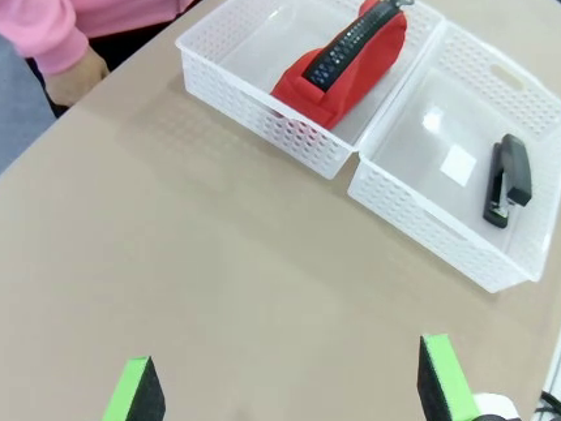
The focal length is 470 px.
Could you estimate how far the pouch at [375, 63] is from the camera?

52.8 cm.

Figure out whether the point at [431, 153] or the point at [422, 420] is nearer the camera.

The point at [422, 420].

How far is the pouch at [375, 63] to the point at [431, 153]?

12.4 cm.

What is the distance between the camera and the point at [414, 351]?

43.0 cm.

